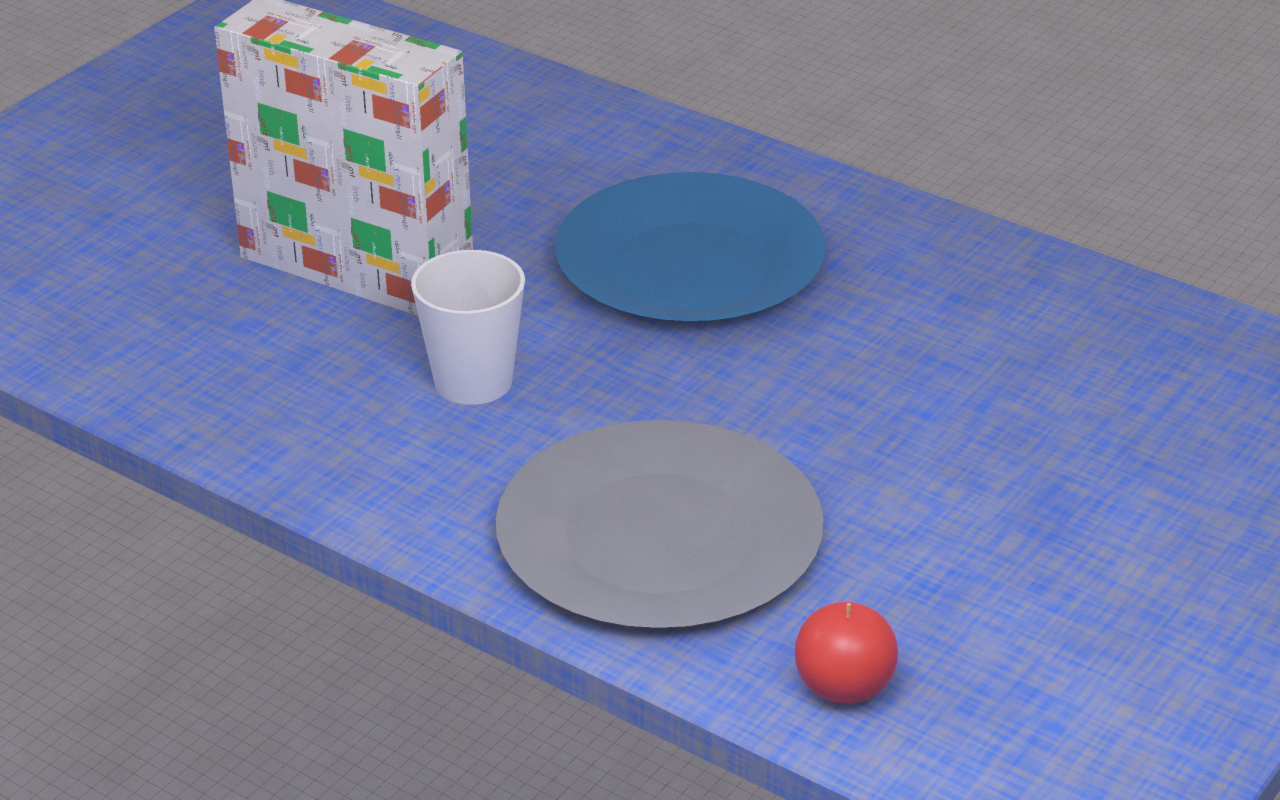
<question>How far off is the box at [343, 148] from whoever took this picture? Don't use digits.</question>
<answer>Six feet</answer>
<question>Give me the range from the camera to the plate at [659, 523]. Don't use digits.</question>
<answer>Six feet</answer>
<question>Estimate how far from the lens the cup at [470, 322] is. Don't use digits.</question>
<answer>Six feet</answer>
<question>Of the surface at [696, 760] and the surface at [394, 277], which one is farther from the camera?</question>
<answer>The surface at [696, 760]</answer>
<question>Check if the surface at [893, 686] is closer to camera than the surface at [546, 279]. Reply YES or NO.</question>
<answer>YES</answer>
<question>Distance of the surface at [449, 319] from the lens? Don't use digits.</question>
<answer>Six feet</answer>
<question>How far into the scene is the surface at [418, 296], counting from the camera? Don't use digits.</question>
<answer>Six feet</answer>
